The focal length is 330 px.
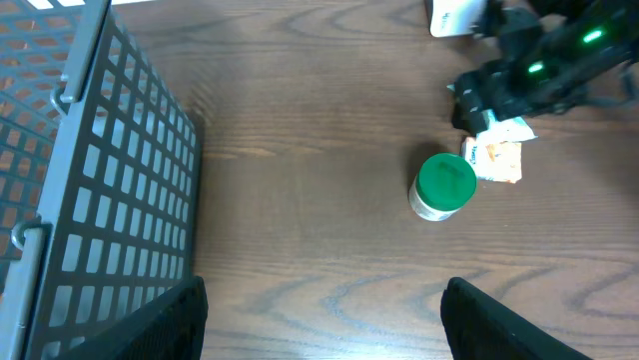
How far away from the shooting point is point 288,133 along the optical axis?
1.659 feet

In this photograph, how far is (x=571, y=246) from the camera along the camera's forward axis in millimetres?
419

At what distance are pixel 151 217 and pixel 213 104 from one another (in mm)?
257

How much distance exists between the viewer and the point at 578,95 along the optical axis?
1.100 feet

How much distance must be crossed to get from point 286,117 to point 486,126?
0.947ft

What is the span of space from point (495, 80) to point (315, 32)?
332mm

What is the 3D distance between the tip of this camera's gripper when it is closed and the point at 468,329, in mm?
41

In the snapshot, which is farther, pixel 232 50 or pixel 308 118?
pixel 232 50

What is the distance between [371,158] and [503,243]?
21.0 centimetres

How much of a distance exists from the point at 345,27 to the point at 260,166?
28.5 centimetres

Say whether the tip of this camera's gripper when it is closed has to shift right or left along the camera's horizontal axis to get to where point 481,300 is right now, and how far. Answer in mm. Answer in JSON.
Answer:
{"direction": "right", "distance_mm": 39}

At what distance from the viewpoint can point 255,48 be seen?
563 millimetres

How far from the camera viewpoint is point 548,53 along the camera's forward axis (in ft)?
0.923

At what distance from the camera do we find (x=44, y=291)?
0.193m

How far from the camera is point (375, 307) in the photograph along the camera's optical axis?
1.373 ft

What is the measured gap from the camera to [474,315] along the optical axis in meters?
0.076

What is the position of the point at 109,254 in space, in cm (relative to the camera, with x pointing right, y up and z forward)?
(-17.6, -6.1, 26.6)

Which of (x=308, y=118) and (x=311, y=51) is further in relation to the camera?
(x=311, y=51)

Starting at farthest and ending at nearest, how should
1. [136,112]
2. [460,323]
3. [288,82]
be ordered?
[288,82], [136,112], [460,323]

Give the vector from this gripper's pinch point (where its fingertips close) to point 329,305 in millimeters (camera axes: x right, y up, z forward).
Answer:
(11, -130, 328)

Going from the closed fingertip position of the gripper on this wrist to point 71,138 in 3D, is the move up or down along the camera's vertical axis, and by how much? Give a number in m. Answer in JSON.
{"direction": "up", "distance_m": 0.063}

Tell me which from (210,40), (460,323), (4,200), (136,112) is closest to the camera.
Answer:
(460,323)

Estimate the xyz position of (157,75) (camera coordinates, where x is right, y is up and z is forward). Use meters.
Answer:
(-0.187, 0.119, 0.365)

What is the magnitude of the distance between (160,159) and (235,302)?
212 millimetres

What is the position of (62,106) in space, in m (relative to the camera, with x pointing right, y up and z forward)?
(-0.184, 0.052, 0.227)

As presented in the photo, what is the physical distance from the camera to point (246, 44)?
1.859 feet

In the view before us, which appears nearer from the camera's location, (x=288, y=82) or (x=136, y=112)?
(x=136, y=112)
